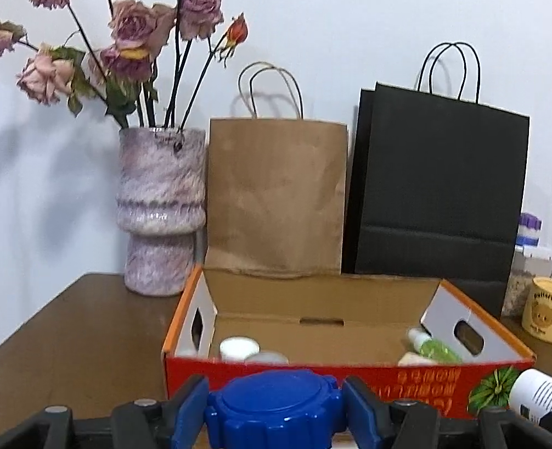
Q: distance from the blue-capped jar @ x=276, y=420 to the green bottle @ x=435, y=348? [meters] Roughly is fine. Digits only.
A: 0.36
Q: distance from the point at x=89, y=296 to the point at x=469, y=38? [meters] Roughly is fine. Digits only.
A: 0.76
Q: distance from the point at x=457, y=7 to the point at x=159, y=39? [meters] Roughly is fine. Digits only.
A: 0.51
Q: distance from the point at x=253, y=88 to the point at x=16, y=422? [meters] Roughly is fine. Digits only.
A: 0.57
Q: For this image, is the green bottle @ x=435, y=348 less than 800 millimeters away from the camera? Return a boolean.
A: true
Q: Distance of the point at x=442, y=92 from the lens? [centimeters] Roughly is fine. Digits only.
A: 64
